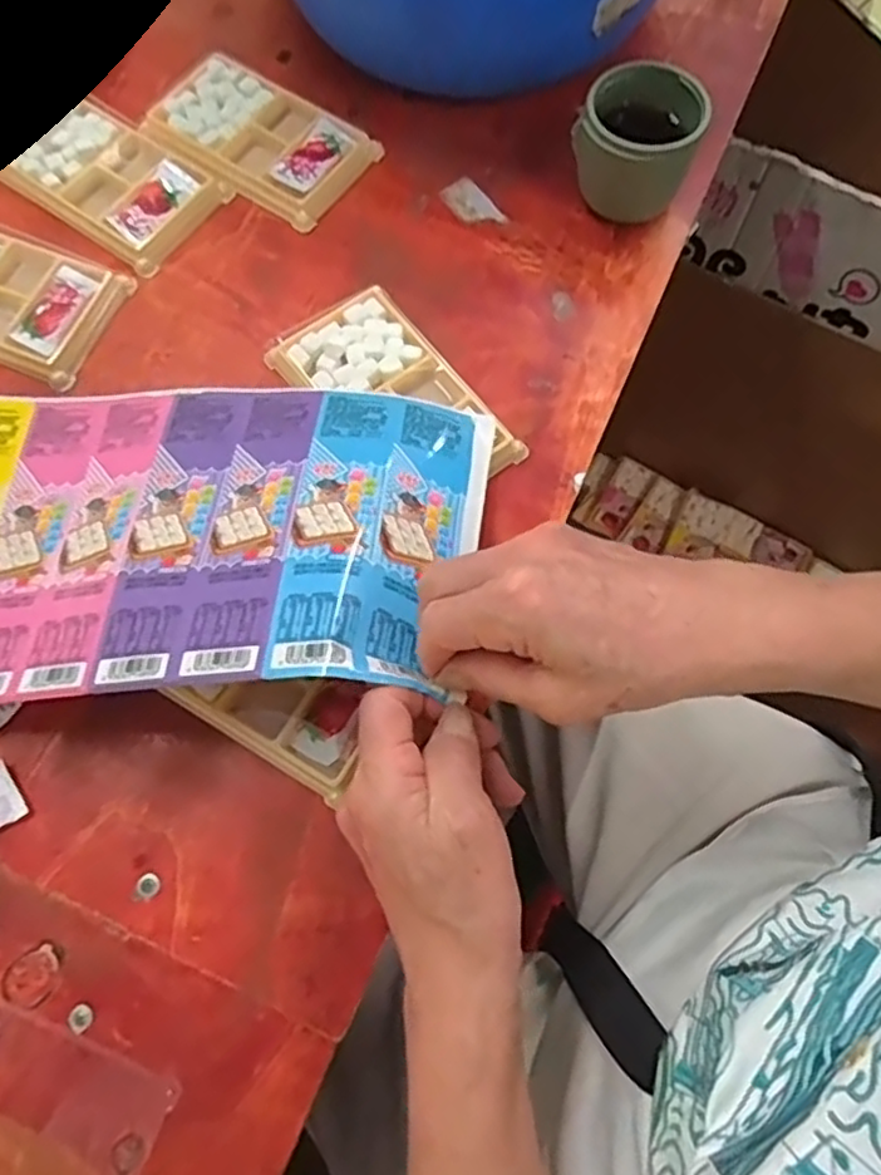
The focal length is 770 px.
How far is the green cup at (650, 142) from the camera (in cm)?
44.7
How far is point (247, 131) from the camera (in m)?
0.48
